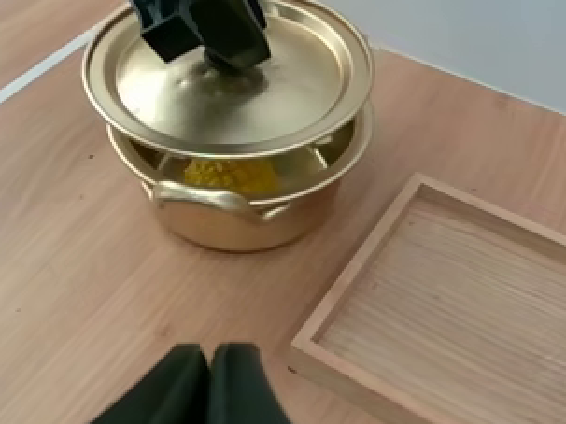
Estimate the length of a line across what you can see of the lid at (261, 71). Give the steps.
Actual size ~ 16.8 cm
Endpoints: (90, 98), (371, 55)
Size in the image = sqrt((371 - 90)**2 + (98 - 55)**2) = 284 px
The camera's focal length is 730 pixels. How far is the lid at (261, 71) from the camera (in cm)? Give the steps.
Depth = focal length * actual size / size in the image = 730 * 16.8 / 284 = 43.2 cm
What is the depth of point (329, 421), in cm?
38.7
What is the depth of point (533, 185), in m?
0.518
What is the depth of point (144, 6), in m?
0.344
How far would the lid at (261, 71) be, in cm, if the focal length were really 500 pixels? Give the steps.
Depth = focal length * actual size / size in the image = 500 * 16.8 / 284 = 29.6 cm
